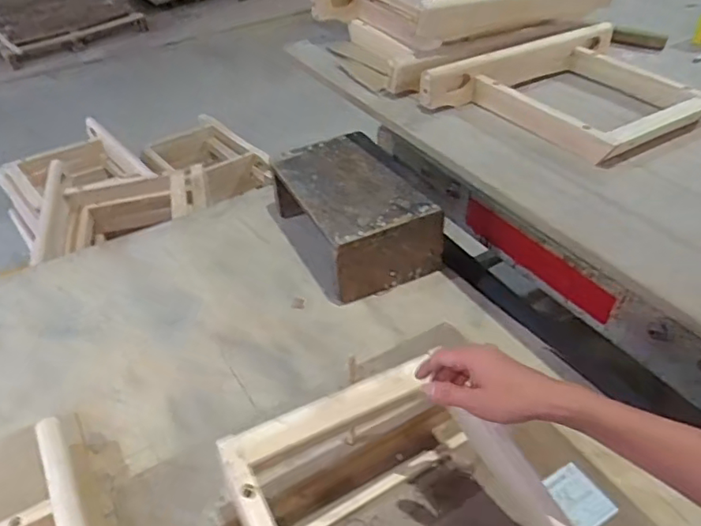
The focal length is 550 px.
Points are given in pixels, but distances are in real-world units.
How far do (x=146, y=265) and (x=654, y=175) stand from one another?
0.904 metres

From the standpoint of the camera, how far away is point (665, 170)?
88.0 cm

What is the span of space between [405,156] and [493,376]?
0.801m

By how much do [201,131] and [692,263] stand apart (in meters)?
1.816

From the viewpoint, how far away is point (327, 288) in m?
1.002

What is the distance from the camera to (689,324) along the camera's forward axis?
0.632 meters

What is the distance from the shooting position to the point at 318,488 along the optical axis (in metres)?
0.708

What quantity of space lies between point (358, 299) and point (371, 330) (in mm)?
73

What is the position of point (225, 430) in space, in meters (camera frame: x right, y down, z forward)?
(-0.183, 0.243, 0.798)

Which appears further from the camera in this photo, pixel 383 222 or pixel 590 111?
pixel 590 111

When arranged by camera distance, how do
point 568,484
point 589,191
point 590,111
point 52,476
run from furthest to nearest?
point 590,111, point 589,191, point 568,484, point 52,476

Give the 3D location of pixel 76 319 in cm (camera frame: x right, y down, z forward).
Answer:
(-48.5, 10.0, 96.7)

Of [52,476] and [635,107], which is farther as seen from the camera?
[635,107]

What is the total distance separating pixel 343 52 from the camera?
1.214 m

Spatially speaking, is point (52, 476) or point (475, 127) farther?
point (475, 127)

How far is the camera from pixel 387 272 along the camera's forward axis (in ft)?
3.267

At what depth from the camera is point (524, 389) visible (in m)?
0.508

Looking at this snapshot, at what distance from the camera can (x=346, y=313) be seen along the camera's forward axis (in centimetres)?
96.5

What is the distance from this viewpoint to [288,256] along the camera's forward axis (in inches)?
43.38

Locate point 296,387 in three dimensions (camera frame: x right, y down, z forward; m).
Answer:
(-0.084, 0.192, 0.850)

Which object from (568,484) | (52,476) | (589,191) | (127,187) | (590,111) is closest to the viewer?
(52,476)

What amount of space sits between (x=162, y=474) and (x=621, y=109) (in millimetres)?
997

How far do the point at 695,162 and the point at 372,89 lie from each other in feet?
1.871
